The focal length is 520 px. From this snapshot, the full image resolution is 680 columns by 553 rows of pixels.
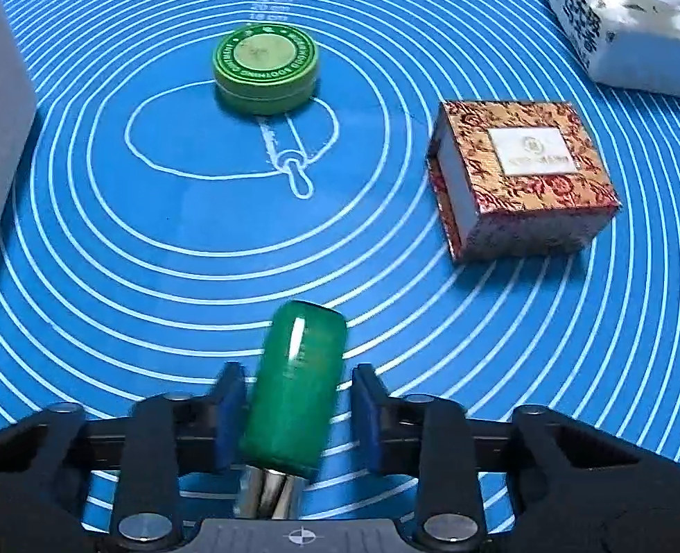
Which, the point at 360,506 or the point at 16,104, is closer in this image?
the point at 360,506

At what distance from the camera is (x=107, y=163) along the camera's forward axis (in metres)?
0.211

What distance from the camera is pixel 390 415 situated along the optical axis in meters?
0.102

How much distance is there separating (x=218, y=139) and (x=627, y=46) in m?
0.216

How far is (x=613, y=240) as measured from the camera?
203 millimetres

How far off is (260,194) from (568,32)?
0.211 metres

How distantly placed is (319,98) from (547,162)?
111mm

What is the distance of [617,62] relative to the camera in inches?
9.19

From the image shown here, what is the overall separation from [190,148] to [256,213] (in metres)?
0.047

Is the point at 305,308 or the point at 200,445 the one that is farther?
the point at 305,308

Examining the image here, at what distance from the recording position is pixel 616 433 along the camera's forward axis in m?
0.165

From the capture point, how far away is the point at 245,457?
12.9cm

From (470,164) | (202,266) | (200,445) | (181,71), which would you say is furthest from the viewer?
(181,71)

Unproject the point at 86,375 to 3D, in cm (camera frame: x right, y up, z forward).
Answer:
(-9.0, -3.6, 16.7)

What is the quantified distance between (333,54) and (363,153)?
0.069m

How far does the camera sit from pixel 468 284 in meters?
0.190

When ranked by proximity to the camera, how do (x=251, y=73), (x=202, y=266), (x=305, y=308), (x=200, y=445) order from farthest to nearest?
(x=251, y=73) → (x=202, y=266) → (x=305, y=308) → (x=200, y=445)

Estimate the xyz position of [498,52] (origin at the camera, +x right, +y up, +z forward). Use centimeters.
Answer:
(8.9, 12.1, 25.6)

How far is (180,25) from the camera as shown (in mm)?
258

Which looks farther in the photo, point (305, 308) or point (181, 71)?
point (181, 71)

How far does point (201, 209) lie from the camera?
201 millimetres

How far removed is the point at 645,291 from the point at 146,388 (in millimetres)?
200

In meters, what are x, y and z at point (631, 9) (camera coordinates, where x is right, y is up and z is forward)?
(0.156, 0.137, 0.214)
